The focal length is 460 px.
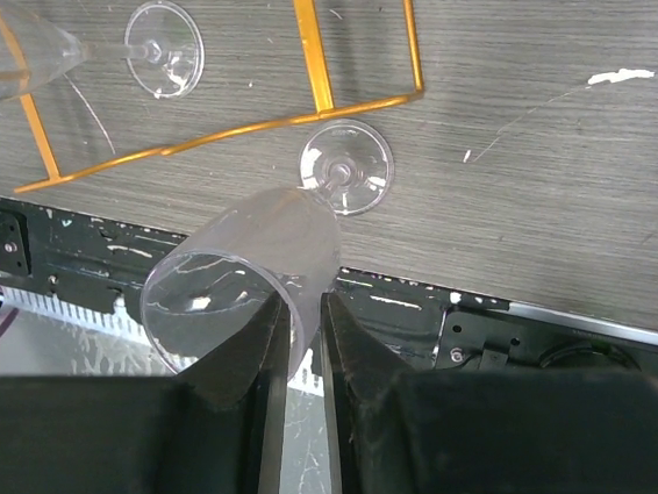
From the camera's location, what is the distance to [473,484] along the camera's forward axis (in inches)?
1.17

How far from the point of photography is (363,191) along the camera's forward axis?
330mm

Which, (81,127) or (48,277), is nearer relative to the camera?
(81,127)

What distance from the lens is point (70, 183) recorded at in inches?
16.16

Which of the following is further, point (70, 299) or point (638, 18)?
point (70, 299)

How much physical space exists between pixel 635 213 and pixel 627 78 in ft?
0.262

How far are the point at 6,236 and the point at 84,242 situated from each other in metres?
0.094

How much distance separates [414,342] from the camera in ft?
1.184

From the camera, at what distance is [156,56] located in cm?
34.1

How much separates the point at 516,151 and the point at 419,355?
169 millimetres

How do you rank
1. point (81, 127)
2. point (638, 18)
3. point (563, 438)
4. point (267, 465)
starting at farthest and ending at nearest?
point (81, 127), point (638, 18), point (267, 465), point (563, 438)

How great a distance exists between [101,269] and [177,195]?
0.418 ft

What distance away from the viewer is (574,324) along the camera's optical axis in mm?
319

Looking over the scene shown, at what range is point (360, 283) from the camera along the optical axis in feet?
1.170

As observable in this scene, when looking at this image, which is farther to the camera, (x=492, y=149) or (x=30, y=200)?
(x=30, y=200)

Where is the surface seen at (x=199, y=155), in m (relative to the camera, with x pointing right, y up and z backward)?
(-0.103, 0.073, -0.360)

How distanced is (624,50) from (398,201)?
0.506ft

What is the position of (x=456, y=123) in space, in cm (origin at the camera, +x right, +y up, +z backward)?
(8.1, 7.9, -29.6)

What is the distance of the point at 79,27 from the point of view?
35.2cm

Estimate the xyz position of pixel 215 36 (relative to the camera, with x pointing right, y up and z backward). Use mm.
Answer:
(-81, 151, -322)

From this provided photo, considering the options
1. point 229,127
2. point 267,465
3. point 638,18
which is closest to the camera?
point 267,465

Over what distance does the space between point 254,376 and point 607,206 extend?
0.282 m

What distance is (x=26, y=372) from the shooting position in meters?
0.532
